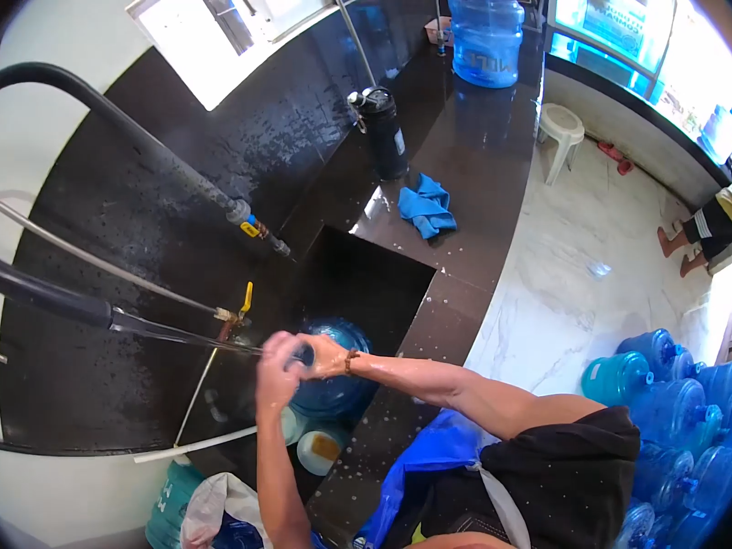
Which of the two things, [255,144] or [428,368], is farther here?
[255,144]

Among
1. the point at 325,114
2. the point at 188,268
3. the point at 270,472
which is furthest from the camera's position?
the point at 325,114

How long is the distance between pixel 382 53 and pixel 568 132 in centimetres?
114.1

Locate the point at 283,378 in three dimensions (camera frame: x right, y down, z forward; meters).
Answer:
(-0.139, 0.177, 0.441)

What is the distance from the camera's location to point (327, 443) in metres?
0.805

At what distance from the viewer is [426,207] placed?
2.110ft

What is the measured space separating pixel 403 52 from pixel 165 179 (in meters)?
1.063

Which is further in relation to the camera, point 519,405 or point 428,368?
point 428,368

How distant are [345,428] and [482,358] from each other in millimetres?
881

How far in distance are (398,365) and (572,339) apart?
132.9 centimetres

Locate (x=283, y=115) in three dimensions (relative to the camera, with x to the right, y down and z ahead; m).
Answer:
(-0.200, -0.397, 0.596)

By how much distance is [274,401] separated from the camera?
420 millimetres

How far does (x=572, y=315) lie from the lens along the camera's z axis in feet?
4.110

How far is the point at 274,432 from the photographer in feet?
1.320

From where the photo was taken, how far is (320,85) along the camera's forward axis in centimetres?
64.7

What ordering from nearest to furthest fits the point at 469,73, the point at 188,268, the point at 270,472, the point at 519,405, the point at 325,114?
1. the point at 519,405
2. the point at 270,472
3. the point at 188,268
4. the point at 325,114
5. the point at 469,73

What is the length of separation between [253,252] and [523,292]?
1.342 metres

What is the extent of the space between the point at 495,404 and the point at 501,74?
41.50 inches

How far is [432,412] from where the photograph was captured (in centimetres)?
53.2

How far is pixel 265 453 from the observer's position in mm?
378

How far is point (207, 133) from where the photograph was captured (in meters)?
0.439

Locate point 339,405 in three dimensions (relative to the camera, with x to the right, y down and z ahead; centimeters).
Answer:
(-6.1, 31.2, 61.8)
